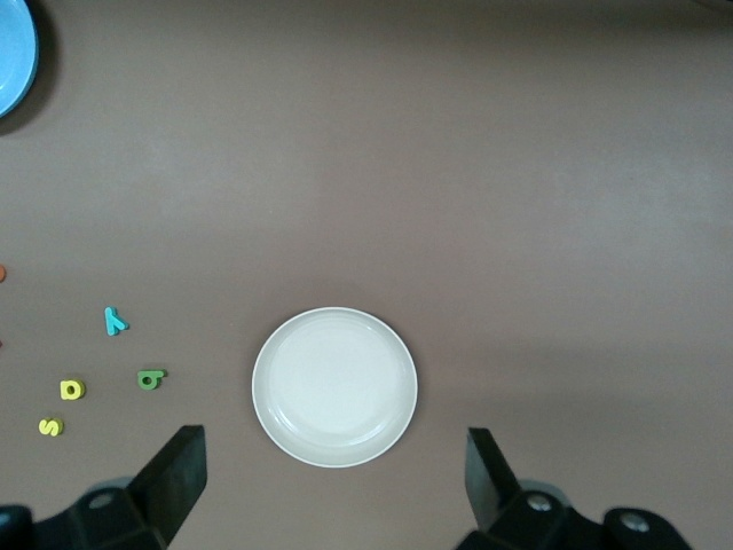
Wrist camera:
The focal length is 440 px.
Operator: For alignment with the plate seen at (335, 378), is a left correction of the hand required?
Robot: Yes
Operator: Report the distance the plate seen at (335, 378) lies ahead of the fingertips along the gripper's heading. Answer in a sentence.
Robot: To be level with the plate seen at (335, 378), the gripper must still advance 376 millimetres.
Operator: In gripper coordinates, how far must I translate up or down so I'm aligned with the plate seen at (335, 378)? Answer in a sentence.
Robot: The up/down move of the end effector in its own frame that lines it up with the plate seen at (335, 378) is 111 millimetres down.
